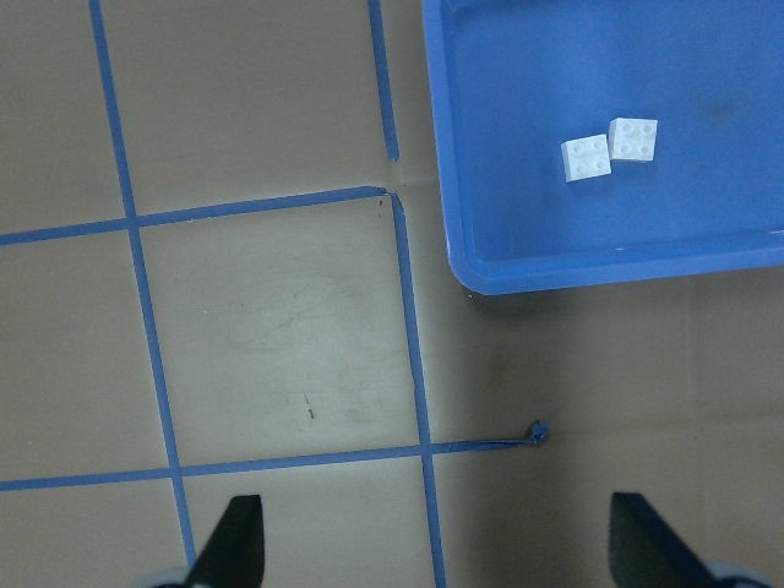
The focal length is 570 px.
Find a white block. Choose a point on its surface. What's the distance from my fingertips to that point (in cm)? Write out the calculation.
Where the fingertips would meet: at (439, 500), depth ≈ 16.0 cm
White block: at (586, 156), depth ≈ 46.1 cm
Forward = object depth - fingertip depth = 46.1 - 16.0 = 30.1 cm
Right of the fingertips ≈ 14.2 cm
Down from the fingertips ≈ -17.1 cm
Straight-line distance = √(forward² + right² + down²) = √(30.1² + 14.2² + (-17.1)²) = 37.4 cm
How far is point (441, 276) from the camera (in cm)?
50.3
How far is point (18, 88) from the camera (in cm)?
50.6
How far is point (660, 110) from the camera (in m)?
0.471
